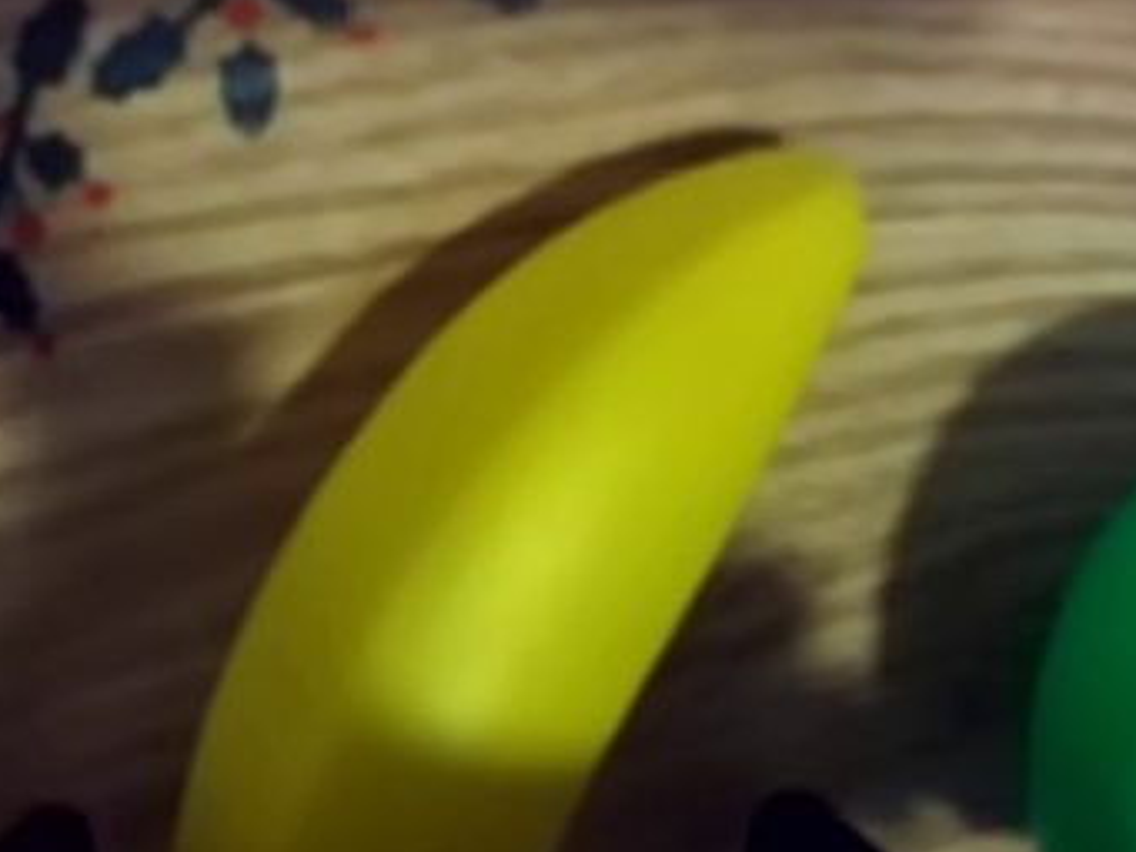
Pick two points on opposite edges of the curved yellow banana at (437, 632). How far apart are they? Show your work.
Real size ≈ 3.2 cm
Edges: (271, 575), (631, 700)
Apparent size = √((631 - 271)² + (700 - 575)²) = 381 px
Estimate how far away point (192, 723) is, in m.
0.14
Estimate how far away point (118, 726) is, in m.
0.13
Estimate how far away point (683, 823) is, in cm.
14.9
